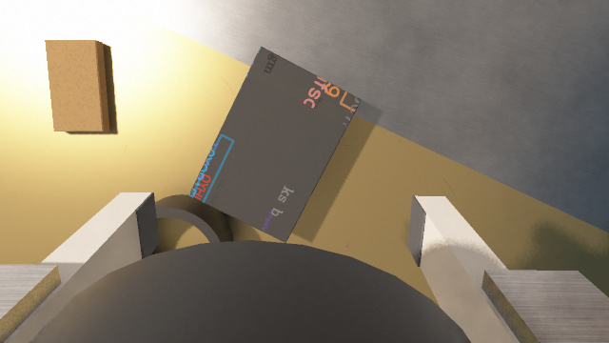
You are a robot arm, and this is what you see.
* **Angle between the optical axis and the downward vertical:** 9°
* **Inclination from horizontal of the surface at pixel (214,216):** 90°
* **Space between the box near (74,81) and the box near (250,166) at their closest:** 91 millimetres
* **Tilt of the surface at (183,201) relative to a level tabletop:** 90°
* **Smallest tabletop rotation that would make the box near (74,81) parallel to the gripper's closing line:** 89°
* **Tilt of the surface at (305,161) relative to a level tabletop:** 0°
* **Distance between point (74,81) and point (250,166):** 165 millimetres
